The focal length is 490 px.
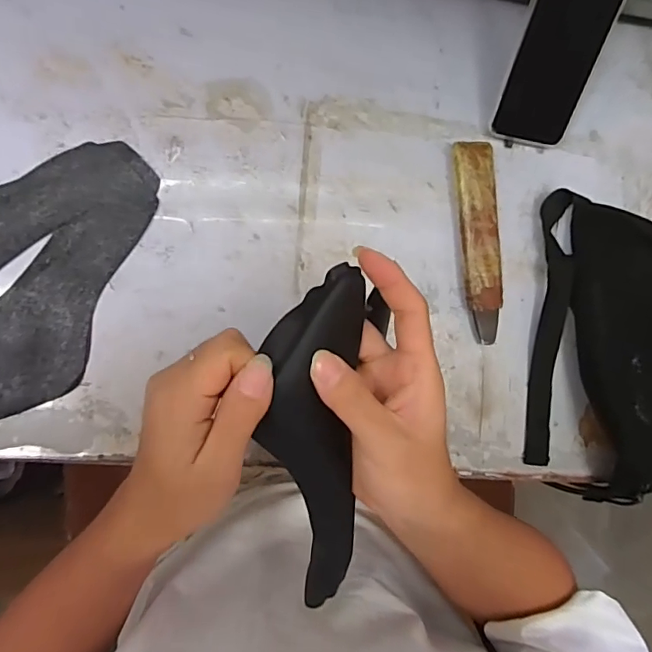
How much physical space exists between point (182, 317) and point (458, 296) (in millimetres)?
258

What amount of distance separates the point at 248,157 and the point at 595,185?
34.6 centimetres

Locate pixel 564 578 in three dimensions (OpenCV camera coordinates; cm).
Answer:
(19.7, 20.9, 40.6)

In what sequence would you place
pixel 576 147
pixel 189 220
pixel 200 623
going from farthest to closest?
pixel 576 147
pixel 189 220
pixel 200 623

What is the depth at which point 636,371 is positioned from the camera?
0.441 metres

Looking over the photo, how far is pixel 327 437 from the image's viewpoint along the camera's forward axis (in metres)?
0.294

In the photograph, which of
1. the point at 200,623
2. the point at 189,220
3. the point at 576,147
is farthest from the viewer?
the point at 576,147

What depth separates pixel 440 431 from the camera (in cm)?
29.1

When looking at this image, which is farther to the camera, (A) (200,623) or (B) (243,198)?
(B) (243,198)

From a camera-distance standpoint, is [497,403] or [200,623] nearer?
[200,623]

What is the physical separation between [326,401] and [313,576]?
150 millimetres

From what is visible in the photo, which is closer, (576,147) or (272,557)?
(272,557)

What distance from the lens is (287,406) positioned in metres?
0.281

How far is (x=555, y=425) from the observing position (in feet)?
1.568

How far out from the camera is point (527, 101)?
1.494 ft

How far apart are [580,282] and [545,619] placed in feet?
0.961

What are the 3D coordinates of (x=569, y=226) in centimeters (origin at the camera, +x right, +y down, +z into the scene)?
(23.9, -9.8, 48.5)

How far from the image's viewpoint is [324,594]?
13.78 inches

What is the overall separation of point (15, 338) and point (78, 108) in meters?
0.205

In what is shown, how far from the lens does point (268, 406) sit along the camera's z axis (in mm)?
276

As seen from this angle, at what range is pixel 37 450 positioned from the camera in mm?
419

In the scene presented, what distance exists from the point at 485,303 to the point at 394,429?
0.732 ft

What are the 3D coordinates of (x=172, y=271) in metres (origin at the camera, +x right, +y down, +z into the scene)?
(-0.137, -0.048, 0.438)
